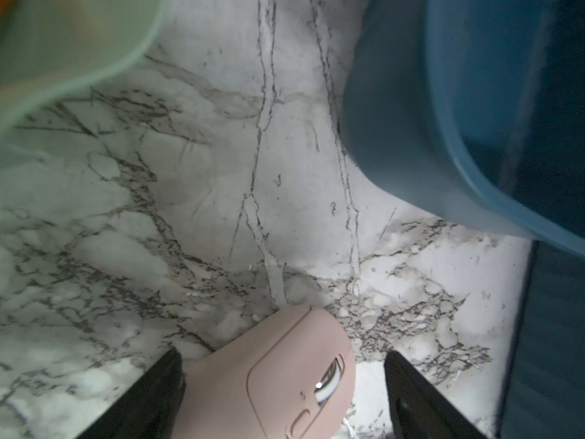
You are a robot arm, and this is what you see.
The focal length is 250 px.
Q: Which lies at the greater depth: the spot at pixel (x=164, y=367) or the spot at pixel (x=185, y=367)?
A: spot at pixel (x=185, y=367)
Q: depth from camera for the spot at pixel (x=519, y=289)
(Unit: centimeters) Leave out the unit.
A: 19.8
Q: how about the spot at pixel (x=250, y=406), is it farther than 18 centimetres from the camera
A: No
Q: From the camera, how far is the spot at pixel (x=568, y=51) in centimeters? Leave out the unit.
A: 17.4
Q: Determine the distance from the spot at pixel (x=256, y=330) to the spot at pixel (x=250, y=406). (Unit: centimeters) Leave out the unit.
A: 3.0
